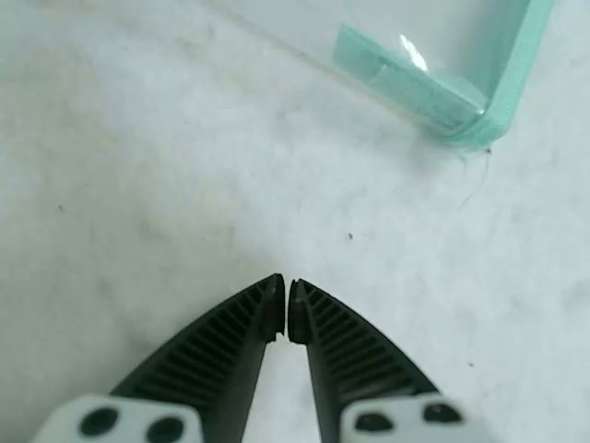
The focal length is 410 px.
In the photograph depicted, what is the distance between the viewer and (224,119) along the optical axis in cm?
17.5

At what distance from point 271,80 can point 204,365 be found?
0.127 meters

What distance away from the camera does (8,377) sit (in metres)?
0.152

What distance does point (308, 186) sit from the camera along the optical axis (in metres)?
0.177

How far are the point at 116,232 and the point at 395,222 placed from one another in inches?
4.54

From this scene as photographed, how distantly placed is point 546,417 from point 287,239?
5.48 inches

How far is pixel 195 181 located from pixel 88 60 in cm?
6.5

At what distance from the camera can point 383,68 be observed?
17.7cm

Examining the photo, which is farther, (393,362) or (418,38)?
(418,38)

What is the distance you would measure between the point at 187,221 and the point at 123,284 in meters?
0.034

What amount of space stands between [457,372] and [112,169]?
0.545ft

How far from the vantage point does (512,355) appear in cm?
18.4

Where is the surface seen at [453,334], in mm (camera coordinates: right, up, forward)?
(64, -49, 180)

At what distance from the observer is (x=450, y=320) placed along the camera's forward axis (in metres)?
0.181

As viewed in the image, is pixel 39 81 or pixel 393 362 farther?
pixel 39 81

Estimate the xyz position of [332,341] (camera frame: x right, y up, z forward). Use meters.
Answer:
(0.007, -0.030, 0.104)

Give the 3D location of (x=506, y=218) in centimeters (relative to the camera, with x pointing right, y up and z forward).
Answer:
(9.2, 0.2, 19.1)

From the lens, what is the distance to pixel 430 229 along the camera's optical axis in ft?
0.604

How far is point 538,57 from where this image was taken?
0.663 feet

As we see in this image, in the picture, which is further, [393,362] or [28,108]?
[28,108]

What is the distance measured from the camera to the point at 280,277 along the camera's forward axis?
138 mm
